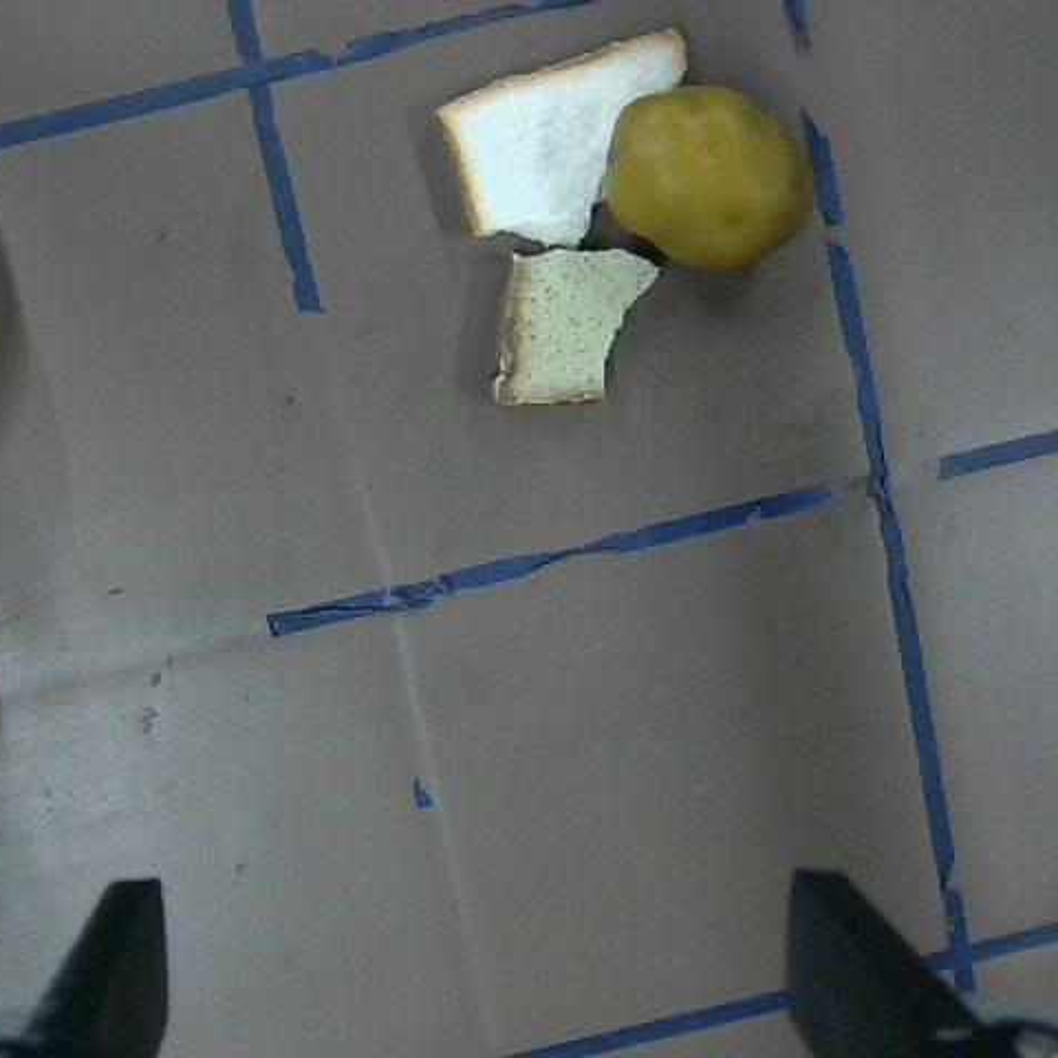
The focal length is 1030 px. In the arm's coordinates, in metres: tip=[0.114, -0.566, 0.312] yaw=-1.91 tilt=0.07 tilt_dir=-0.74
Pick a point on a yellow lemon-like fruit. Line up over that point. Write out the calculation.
Yellow lemon-like fruit: pixel (704, 177)
Going straight down, the gripper lands at: (404, 624)
Gap right in the image ≈ 0.120 m
Gap up in the image ≈ 0.182 m
Image right, in the arm's axes = (cos(yaw), sin(yaw)) = (cos(-1.91), sin(-1.91)) = (-0.333, -0.943)
Image up, in the arm's axes = (-sin(yaw), cos(yaw)) = (0.943, -0.333)
Move = gap right * image right + gap up * image up = 0.120 * (-0.333, -0.943) + 0.182 * (0.943, -0.333) = (0.132, -0.174) m
Goal = tip + move = (0.114, -0.566) + (0.132, -0.174) = (0.246, -0.740) m
Distance to move = sqrt(0.132^2 + (-0.174)^2) = 0.218 m
Lined up before moving (within 0.02 m)? 0.218 >= 0.02, so no
